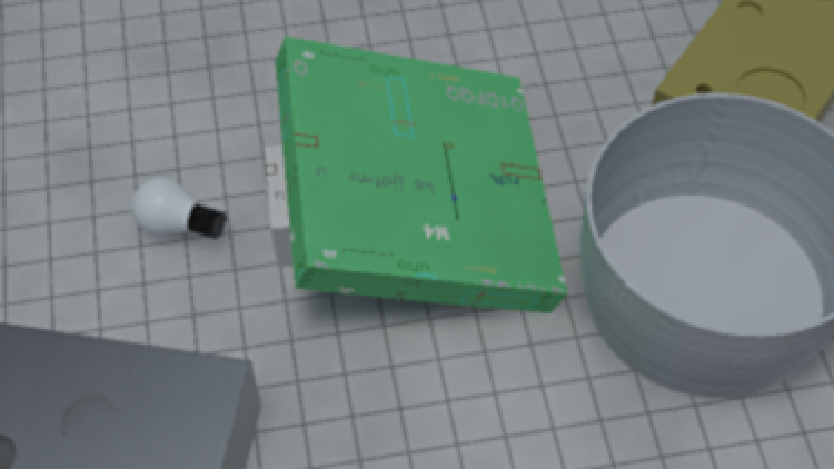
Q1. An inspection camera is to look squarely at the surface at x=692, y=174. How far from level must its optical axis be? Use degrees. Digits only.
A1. 10

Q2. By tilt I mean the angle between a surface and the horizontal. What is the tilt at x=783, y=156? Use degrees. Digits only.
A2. 86

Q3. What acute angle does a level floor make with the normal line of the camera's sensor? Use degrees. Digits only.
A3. 56

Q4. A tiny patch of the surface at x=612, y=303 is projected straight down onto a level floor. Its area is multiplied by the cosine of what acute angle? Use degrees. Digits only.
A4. 87

